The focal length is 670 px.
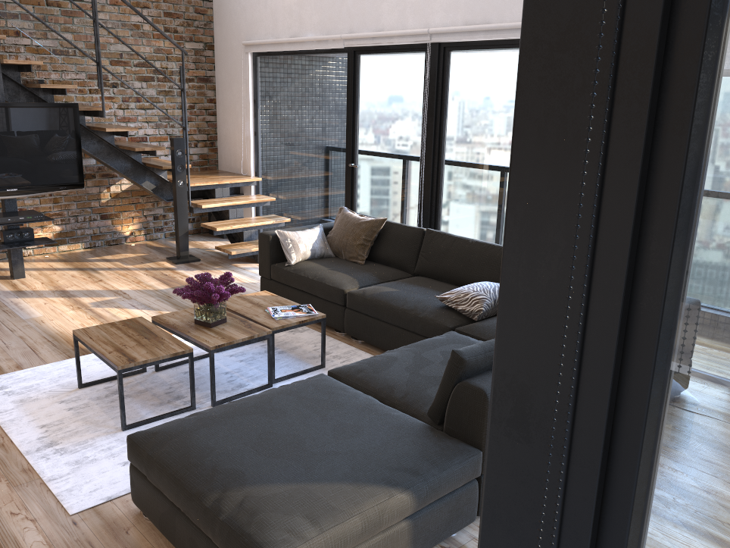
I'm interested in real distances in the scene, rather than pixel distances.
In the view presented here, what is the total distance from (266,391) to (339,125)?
3834 mm

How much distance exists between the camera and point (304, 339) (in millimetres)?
4639

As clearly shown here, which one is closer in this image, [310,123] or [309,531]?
[309,531]

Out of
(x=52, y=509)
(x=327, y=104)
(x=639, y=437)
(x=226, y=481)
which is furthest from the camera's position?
(x=327, y=104)

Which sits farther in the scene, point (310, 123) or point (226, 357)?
point (310, 123)

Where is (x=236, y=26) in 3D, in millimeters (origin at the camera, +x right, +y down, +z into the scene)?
(-1375, -2650, 7219)

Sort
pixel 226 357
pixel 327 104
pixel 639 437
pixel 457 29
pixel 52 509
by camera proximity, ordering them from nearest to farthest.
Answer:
pixel 639 437 → pixel 52 509 → pixel 226 357 → pixel 457 29 → pixel 327 104

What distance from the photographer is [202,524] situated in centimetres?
220

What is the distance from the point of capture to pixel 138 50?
239 inches

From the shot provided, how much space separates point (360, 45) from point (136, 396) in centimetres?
365

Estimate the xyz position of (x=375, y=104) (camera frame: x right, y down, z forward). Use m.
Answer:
(0.09, -1.50, 5.98)

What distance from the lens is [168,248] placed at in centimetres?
719

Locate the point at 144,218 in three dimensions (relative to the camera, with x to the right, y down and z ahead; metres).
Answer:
(-2.46, -0.61, 7.46)

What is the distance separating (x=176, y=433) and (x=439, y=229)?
3485 millimetres

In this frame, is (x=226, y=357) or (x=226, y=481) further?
(x=226, y=357)

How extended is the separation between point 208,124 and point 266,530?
6413mm

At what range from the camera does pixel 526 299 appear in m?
0.68

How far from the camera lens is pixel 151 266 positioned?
6.47 meters

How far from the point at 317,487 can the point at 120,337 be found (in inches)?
72.3

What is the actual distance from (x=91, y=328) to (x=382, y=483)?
2.18 m

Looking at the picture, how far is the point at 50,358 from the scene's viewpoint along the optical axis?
4.22 metres

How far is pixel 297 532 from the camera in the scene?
2055 mm

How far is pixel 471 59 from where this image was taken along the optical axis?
16.9 ft
